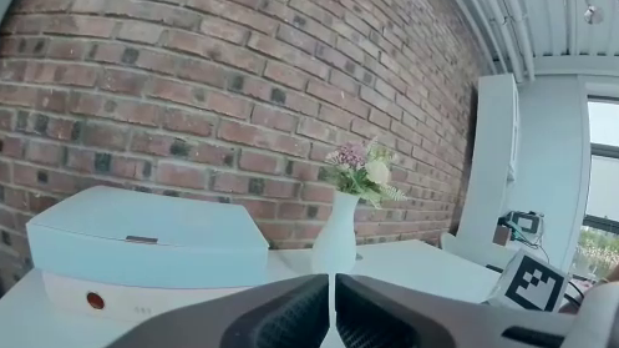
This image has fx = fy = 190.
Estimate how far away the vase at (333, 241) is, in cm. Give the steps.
Real size ≈ 18.3 cm
Endpoints: (332, 273), (337, 191)
Size in the image = sqrt((337 - 332)^2 + (273 - 191)^2) = 82 px
Distance = focal length * real size / size in the image = 190 * 18.3 / 82 = 42.4 cm
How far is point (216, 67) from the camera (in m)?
0.36
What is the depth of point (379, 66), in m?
0.64
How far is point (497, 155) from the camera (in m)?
1.03
